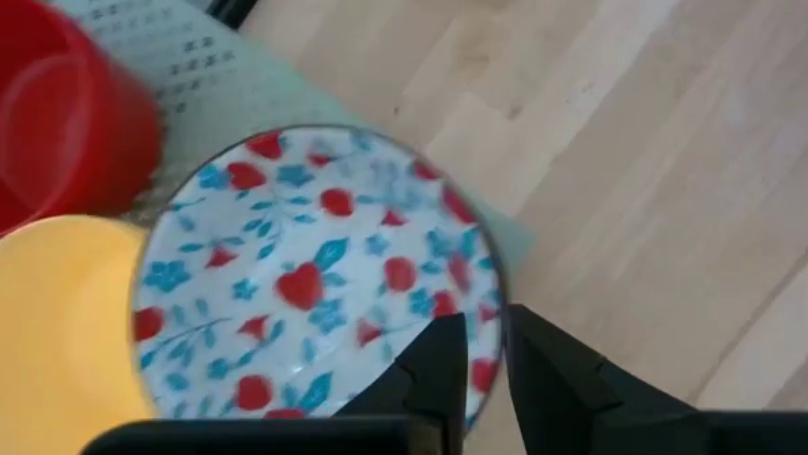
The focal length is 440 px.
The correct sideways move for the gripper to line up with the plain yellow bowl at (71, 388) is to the left.
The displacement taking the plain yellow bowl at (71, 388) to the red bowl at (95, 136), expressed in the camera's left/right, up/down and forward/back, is 0.02m right, 0.12m up and 0.01m back.
